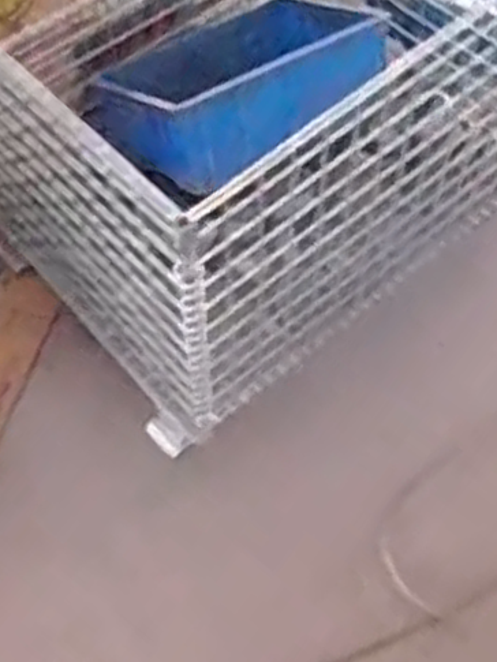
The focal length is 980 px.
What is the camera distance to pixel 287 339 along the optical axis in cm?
145.6

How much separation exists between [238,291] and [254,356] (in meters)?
0.183

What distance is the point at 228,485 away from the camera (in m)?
1.516

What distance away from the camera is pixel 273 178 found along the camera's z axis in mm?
1097

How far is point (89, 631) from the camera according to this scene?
1450 millimetres

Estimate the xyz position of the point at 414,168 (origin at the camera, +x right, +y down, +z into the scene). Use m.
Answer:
(0.230, -0.226, 1.361)

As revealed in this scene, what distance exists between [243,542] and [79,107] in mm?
798

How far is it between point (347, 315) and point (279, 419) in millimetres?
193

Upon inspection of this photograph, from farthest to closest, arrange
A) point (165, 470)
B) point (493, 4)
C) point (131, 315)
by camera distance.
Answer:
point (165, 470) > point (131, 315) > point (493, 4)

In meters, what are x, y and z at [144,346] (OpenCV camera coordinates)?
(-0.153, 0.021, 1.434)

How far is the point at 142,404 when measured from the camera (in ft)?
5.256

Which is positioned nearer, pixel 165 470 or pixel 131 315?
pixel 131 315

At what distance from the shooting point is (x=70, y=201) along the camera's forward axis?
4.178ft

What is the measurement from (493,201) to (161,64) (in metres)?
0.630

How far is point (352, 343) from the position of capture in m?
1.547

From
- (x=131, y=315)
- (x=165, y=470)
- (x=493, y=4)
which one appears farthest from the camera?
(x=165, y=470)

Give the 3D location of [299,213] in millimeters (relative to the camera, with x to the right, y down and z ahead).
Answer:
(63, -146, 1217)

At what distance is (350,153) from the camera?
3.893 feet

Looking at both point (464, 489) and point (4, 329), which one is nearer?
point (464, 489)

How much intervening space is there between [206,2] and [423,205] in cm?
60.0

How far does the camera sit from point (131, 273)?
1285 millimetres

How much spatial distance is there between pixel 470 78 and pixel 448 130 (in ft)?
0.280
